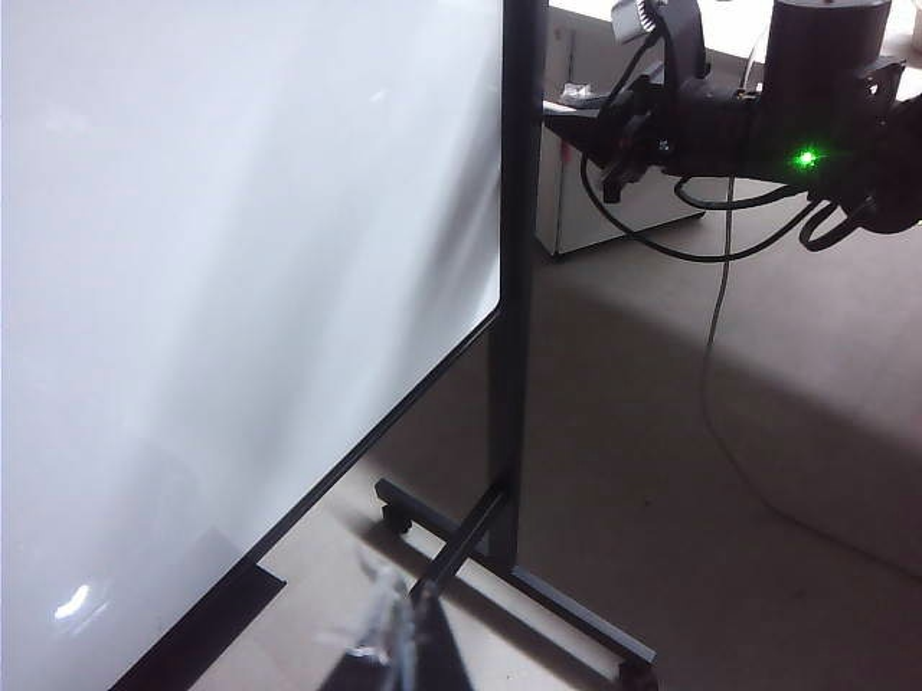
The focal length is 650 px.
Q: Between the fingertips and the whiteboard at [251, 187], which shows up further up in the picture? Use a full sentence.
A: In the picture, the whiteboard at [251, 187] appears further up.
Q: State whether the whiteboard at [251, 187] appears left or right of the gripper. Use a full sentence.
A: Relative to the gripper, the whiteboard at [251, 187] is on the left.
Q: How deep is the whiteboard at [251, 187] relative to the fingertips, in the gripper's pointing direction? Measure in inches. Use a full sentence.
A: Along the tool axis, the whiteboard at [251, 187] sits beyond the tool tip by 10.3 inches.
